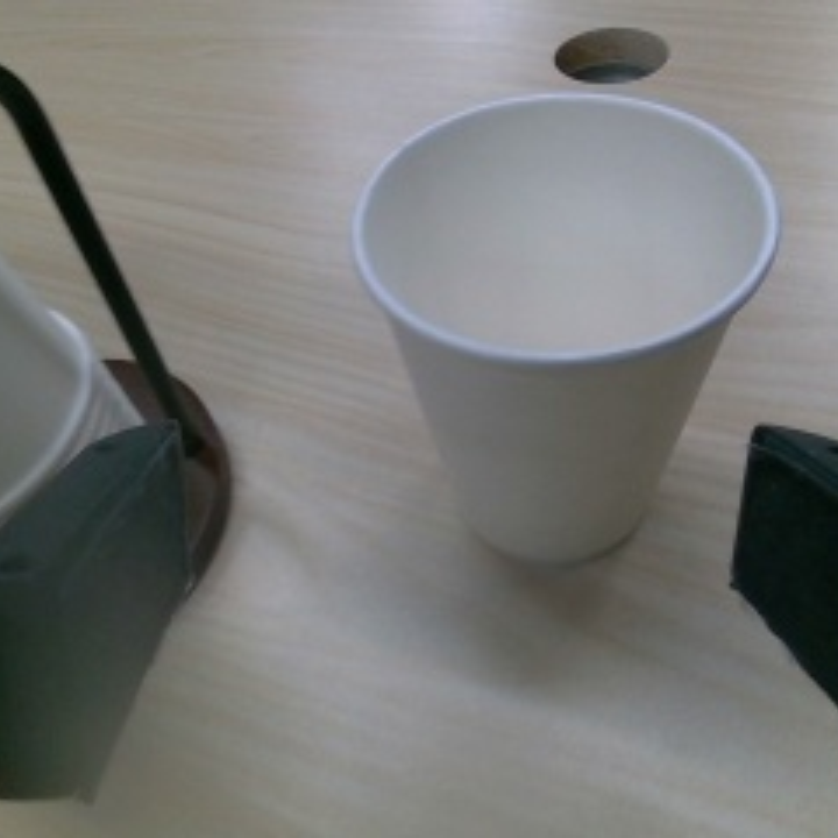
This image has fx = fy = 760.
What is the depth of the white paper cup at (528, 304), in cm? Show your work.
Physical span: about 8.6 cm
Edges: (447, 464), (632, 99)
Apparent span = sqrt((632 - 447)^2 + (464 - 99)^2) = 409 px
Distance from the camera = focal length * physical span / apparent span = 760 * 8.6 / 409 = 16.0 cm
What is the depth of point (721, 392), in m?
0.214
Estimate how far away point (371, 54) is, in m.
0.371
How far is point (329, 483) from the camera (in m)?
0.215
